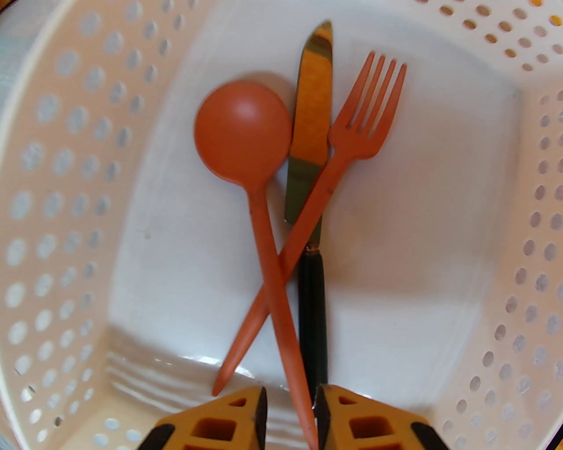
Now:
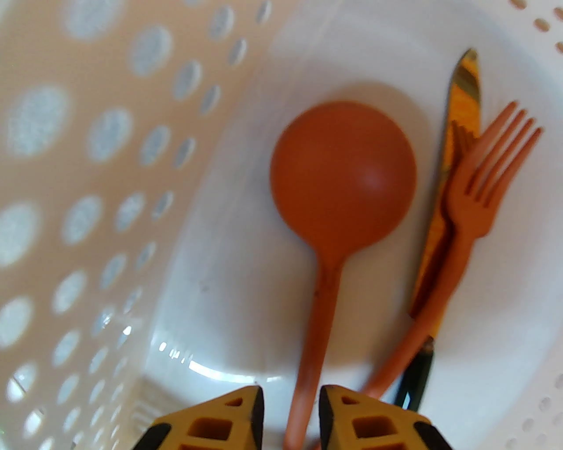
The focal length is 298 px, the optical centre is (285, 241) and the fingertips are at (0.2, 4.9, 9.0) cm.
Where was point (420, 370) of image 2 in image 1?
[312, 275]
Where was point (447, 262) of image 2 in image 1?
[320, 179]
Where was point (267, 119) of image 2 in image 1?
[179, 111]
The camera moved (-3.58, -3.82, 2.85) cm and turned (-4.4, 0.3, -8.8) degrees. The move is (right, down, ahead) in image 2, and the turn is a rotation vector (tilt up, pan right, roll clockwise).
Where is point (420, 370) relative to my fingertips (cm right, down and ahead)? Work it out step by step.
Match in image 1: (312, 275)
Lens distortion: too large to triangulate
Estimated depth: about 9.3 cm
Right of the camera: about 5.0 cm
Down from the camera: about 4.8 cm
Offset = (right, down, depth) - fingertips = (5.0, 4.8, 9.3) - (0.2, 4.9, 9.0) = (4.8, -0.1, 0.3) cm
Between the fingers? maybe
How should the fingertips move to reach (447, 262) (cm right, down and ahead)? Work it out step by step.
Match in image 1: (320, 179)
Lens distortion: too large to triangulate
Estimated depth: about 8.7 cm
Right of the camera: about 5.4 cm
Down from the camera: about 0.7 cm
Offset = (right, down, depth) - fingertips = (5.4, 0.7, 8.7) - (0.2, 4.9, 9.0) = (5.2, -4.2, -0.3) cm
Between the fingers? no
